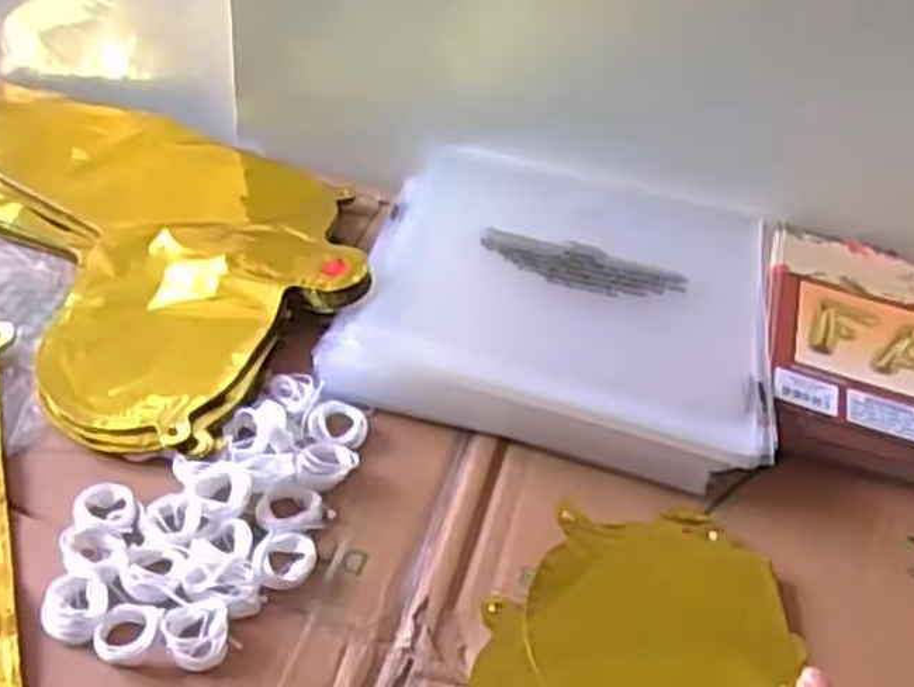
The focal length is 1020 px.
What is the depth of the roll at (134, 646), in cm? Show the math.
Endpoints: (93, 632), (158, 632)
Actual span ≈ 2.6 cm
Apparent span = 158 - 93 = 65 px
Depth = focal length * actual span / apparent span = 1020 * 2.6 / 65 = 40.8 cm
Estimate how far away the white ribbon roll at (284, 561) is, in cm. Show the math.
Endpoints: (251, 561), (316, 561)
Actual span ≈ 2.9 cm
Apparent span = 316 - 251 = 65 px
Depth = focal length * actual span / apparent span = 1020 * 2.9 / 65 = 45.5 cm
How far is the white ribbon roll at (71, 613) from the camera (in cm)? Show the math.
Endpoints: (74, 573), (74, 645)
Actual span ≈ 3.0 cm
Apparent span = 645 - 573 = 72 px
Depth = focal length * actual span / apparent span = 1020 * 3.0 / 72 = 42.5 cm
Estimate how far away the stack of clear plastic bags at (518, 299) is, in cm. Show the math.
Endpoints: (327, 333), (775, 450)
Actual span ≈ 26.3 cm
Apparent span = sqrt((775 - 327)^2 + (450 - 333)^2) = 463 px
Depth = focal length * actual span / apparent span = 1020 * 26.3 / 463 = 57.9 cm
